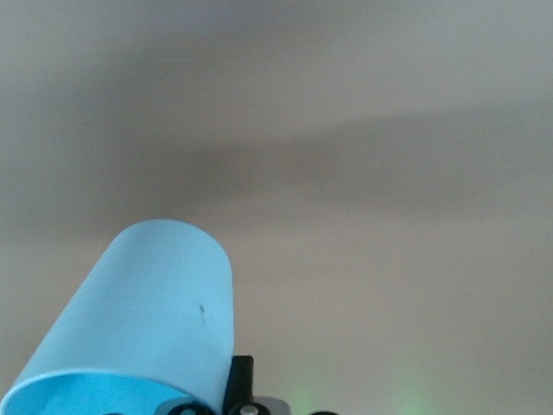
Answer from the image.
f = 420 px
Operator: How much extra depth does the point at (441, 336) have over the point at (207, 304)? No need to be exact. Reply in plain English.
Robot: Close to 0.23 meters.
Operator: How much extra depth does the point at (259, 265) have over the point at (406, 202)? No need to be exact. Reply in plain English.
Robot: Close to 0.05 meters.
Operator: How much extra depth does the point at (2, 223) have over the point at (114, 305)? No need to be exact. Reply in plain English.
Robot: Close to 0.21 meters.
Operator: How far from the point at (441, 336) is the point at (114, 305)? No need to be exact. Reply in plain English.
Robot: Approximately 0.33 meters.
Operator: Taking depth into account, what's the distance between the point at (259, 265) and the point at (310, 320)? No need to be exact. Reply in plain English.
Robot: About 0.08 meters.
